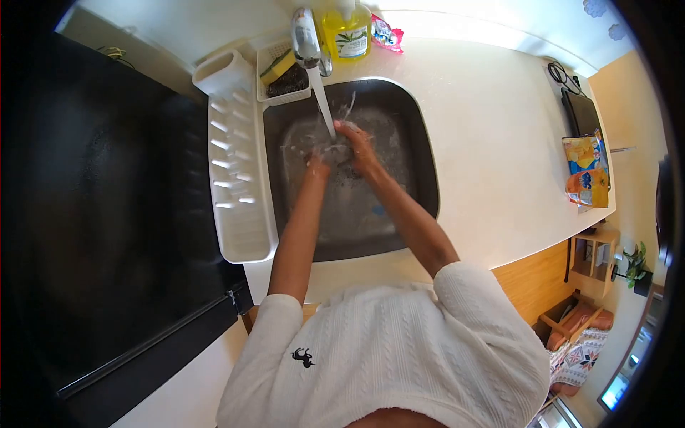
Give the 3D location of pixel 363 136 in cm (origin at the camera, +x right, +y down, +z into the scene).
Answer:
(5.5, -15.3, 43.1)

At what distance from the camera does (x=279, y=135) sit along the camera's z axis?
0.59 m

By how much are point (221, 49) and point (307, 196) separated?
1.330 feet

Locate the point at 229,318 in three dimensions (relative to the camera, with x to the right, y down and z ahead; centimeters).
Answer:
(-24.6, 24.6, 41.3)

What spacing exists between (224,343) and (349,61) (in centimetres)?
66.2

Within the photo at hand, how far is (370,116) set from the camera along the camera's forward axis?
2.000ft

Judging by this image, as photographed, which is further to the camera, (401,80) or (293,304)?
(401,80)

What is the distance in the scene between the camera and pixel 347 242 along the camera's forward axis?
2.161 feet

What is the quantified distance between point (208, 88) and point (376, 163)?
42.6 centimetres

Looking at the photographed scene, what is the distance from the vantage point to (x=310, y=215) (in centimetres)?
40.4

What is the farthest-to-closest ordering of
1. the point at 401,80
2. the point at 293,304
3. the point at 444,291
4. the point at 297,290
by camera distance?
the point at 401,80, the point at 297,290, the point at 293,304, the point at 444,291

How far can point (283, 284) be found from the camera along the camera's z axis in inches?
12.81

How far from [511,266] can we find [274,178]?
1362 millimetres

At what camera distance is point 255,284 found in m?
0.47

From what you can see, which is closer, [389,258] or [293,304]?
[293,304]

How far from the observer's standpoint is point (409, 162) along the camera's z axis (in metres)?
0.58

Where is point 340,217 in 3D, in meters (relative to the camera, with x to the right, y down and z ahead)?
(0.009, 0.019, 0.646)

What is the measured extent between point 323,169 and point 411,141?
0.27 meters

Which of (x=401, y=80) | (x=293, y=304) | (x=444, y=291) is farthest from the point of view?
(x=401, y=80)

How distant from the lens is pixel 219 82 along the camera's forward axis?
385mm

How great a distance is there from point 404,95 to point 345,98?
0.17 m

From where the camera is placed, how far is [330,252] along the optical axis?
2.223ft
